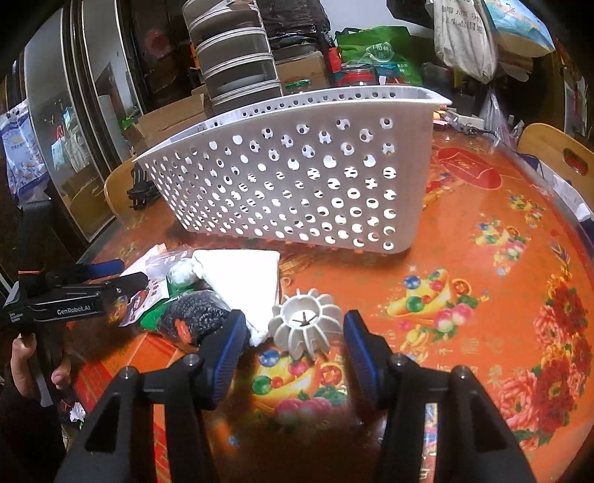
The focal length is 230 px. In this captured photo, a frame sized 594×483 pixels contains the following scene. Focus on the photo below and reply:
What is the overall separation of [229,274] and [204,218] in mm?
93

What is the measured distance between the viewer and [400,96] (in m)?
0.210

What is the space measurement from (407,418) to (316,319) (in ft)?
0.248

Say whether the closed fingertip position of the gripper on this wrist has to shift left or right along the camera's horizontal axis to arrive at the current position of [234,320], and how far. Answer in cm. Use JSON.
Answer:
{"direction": "left", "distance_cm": 3.2}

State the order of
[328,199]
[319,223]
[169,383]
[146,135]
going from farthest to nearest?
[146,135]
[319,223]
[328,199]
[169,383]

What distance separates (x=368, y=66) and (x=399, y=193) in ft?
2.026

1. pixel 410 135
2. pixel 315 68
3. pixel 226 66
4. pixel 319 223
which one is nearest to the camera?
pixel 410 135

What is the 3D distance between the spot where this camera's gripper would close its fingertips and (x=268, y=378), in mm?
46

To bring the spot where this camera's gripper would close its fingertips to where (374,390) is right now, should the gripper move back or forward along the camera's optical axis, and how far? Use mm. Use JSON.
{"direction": "back", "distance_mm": 66}

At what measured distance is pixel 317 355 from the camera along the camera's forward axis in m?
0.136

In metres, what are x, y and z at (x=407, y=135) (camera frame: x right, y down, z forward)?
(0.058, -0.062, 0.095)

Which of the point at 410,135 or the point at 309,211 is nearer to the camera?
the point at 410,135

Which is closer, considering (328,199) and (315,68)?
(328,199)

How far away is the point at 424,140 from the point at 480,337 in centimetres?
12.9

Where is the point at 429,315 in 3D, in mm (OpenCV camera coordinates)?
(93, 41, 133)

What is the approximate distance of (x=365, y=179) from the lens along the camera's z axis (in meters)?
0.125

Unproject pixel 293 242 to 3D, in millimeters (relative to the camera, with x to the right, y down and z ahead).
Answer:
(-1, -12, 219)

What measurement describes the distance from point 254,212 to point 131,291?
144mm

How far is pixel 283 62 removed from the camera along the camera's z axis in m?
0.755

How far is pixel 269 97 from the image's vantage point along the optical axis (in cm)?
57.0

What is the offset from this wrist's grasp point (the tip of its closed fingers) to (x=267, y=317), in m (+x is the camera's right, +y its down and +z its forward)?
(-0.018, 0.002, 0.008)

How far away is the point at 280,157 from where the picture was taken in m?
0.132

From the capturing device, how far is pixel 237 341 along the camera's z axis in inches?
3.92

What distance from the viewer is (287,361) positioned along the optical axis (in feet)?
0.447

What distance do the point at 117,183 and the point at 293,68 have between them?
851mm

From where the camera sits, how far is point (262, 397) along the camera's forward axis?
12.1cm

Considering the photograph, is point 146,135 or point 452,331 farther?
point 146,135
